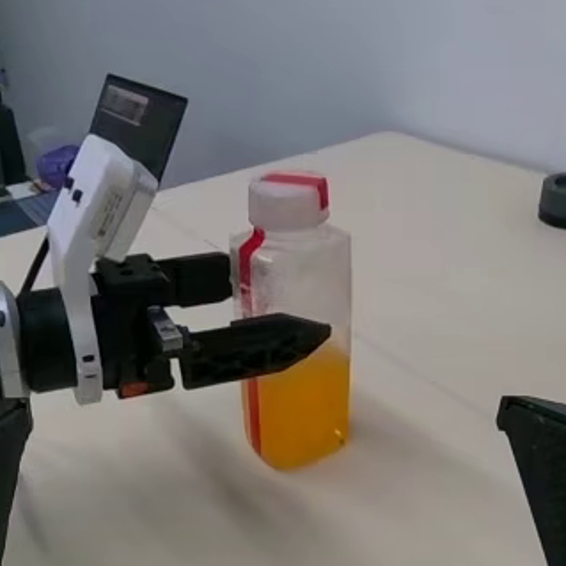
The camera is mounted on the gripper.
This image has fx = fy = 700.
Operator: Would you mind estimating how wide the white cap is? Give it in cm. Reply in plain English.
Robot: The width of the white cap is 3.7 cm.
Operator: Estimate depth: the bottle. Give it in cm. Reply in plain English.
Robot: The distance between the lens and the bottle is 32.8 cm.
